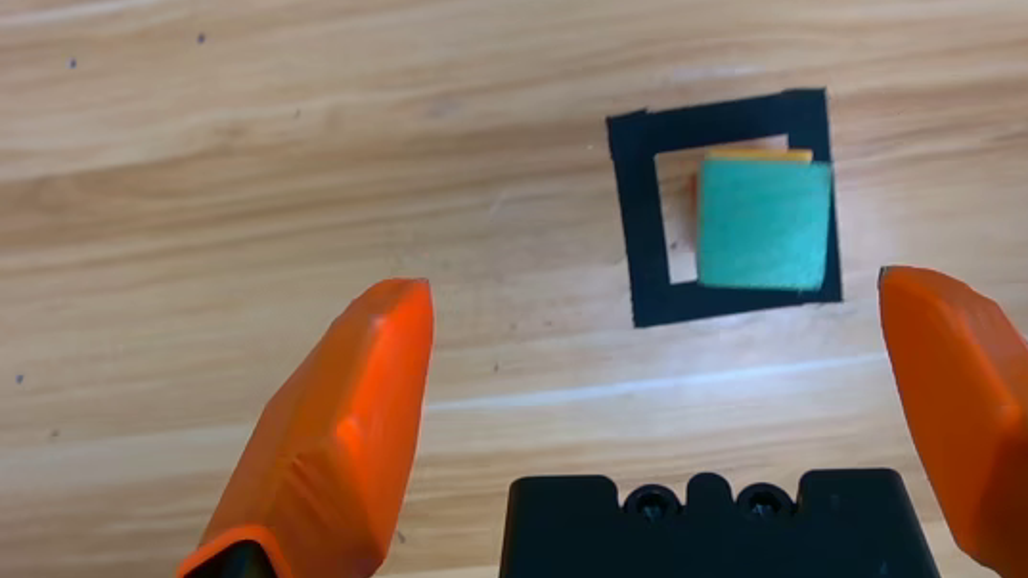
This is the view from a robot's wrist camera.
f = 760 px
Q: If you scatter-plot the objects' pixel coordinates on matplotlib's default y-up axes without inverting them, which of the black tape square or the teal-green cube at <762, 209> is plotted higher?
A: the teal-green cube
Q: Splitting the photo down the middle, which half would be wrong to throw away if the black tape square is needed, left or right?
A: right
